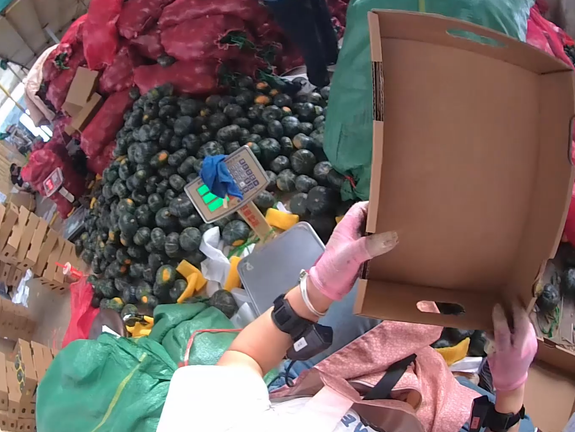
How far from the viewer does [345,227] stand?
1.035ft

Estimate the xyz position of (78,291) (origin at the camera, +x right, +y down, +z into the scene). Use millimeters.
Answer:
(-1244, 433, 1122)

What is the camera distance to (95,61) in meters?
1.242

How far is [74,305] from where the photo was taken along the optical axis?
1045 mm

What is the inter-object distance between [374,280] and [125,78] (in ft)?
6.551

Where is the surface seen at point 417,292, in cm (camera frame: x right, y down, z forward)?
(18.8, 10.5, 32.5)

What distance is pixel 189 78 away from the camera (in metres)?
1.185

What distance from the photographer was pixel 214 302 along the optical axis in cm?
86.1

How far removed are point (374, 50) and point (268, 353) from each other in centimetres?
38.4

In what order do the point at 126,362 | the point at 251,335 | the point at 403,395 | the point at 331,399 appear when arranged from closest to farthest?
the point at 331,399, the point at 251,335, the point at 403,395, the point at 126,362

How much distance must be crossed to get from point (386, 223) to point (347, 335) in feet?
0.701

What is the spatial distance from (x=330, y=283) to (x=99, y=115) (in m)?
2.048

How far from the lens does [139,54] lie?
1336 mm

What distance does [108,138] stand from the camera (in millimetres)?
1544

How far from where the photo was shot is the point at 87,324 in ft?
3.146

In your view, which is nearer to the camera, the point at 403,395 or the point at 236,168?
the point at 403,395

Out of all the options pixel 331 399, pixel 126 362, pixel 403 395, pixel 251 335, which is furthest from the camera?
pixel 126 362

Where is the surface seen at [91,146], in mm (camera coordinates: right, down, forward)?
(-1378, -521, 1405)

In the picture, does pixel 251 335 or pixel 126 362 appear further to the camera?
pixel 126 362

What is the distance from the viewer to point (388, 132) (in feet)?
0.933

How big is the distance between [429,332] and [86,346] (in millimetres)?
929

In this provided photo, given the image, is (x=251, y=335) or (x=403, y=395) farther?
(x=403, y=395)

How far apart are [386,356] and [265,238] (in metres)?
0.658
